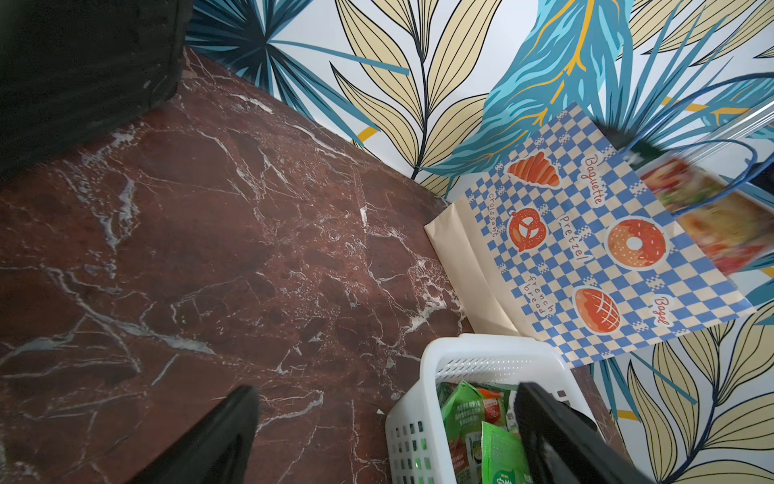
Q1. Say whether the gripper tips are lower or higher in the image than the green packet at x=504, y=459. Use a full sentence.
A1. The gripper tips are higher in the image.

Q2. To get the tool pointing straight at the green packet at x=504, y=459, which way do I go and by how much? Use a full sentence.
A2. To line the gripper up with the green packet at x=504, y=459, it should move 90mm right and 146mm down.

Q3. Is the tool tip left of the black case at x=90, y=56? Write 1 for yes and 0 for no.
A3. 0

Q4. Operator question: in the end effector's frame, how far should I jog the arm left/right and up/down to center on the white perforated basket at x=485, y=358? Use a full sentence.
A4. In gripper coordinates, pointing the fingers straight at the white perforated basket at x=485, y=358 calls for a shift of 96mm right and 127mm down.

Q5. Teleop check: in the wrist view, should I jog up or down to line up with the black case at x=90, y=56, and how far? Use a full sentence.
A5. On the wrist cam picture, the black case at x=90, y=56 is away from where the fingers aim, vertically, by 110mm up.

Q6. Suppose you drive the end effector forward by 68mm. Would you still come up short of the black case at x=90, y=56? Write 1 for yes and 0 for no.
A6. 1

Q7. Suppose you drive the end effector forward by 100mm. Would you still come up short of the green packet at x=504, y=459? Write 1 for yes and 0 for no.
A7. 0

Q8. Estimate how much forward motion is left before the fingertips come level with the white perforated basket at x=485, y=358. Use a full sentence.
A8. The approach-axis offset between the TCP and the white perforated basket at x=485, y=358 is 125mm.

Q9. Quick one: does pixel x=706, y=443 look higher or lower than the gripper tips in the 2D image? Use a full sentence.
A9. Pixel x=706, y=443 is lower in the 2D image.

